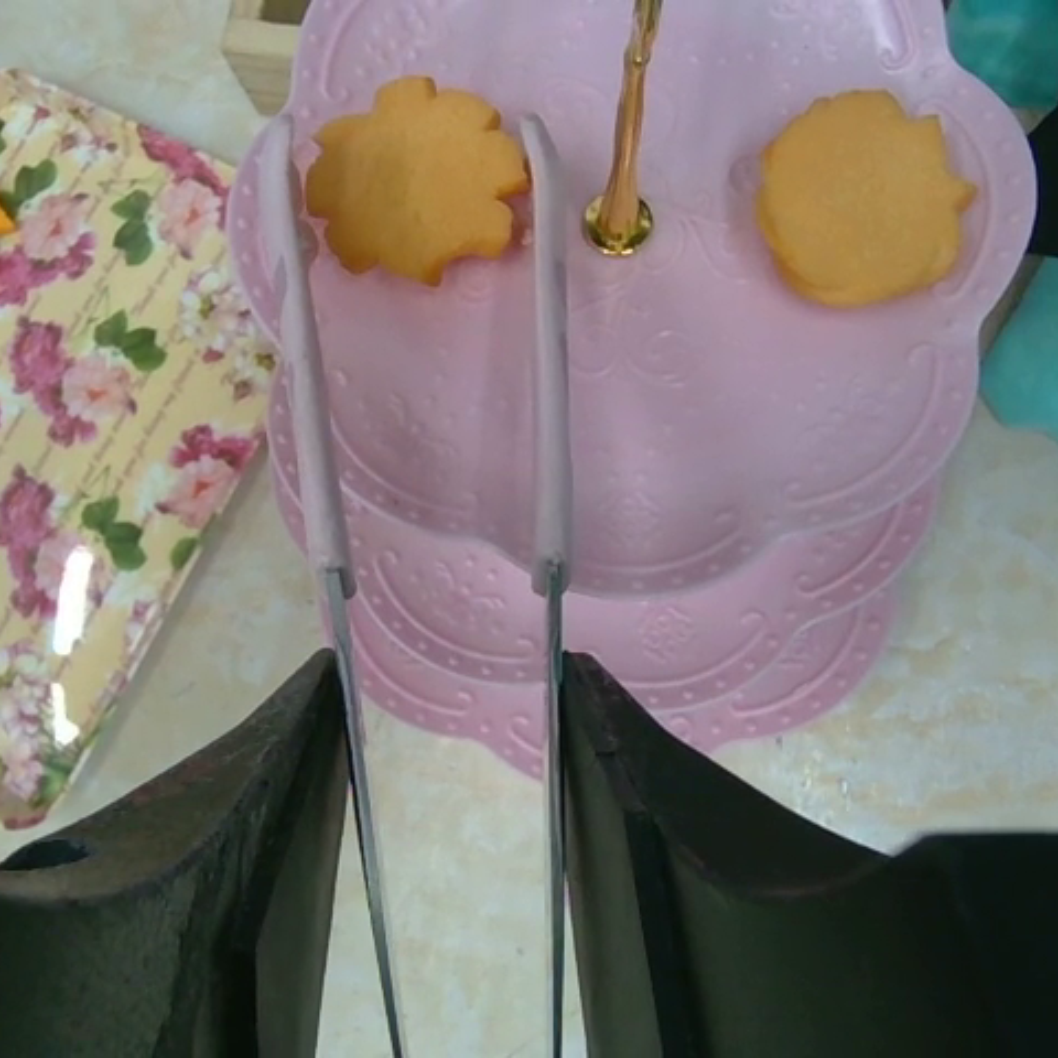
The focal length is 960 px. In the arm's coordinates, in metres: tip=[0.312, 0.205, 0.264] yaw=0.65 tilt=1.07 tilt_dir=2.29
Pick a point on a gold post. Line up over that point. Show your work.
Gold post: at (616, 210)
Spot straight below the gripper: (543, 703)
Error right in the image ≈ 0.027 m
Error up in the image ≈ 0.090 m
Image right, in the arm's axes = (cos(yaw), sin(yaw)) = (cos(0.65), sin(0.65)) = (0.796, 0.605)
Image up, in the arm's axes = (-sin(yaw), cos(yaw)) = (-0.605, 0.796)
Move = error right × image right + error up × image up = 0.027 × (0.796, 0.605) + 0.090 × (-0.605, 0.796) = (-0.033, 0.088) m
Goal = tip + move = (0.312, 0.205) + (-0.033, 0.088) = (0.279, 0.293) m
Length of the move = √((-0.033)² + 0.088²) = 0.094 m
Lined up before the move (within 0.02 m)? 0.094 ≥ 0.02, so no
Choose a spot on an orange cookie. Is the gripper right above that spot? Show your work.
Orange cookie: at (422, 166)
Spot straight below the gripper: (543, 703)
Error right in the image ≈ -0.011 m
Error up in the image ≈ 0.101 m
Image right, in the arm's axes = (cos(yaw), sin(yaw)) = (cos(0.65), sin(0.65)) = (0.796, 0.605)
Image up, in the arm's axes = (-sin(yaw), cos(yaw)) = (-0.605, 0.796)
Move = error right × image right + error up × image up = -0.011 × (0.796, 0.605) + 0.101 × (-0.605, 0.796) = (-0.070, 0.074) m
Goal = tip + move = (0.312, 0.205) + (-0.070, 0.074) = (0.242, 0.279) m
Length of the move = √((-0.070)² + 0.074²) = 0.102 m
Lined up (within 0.02 m)? 0.102 ≥ 0.02, so no
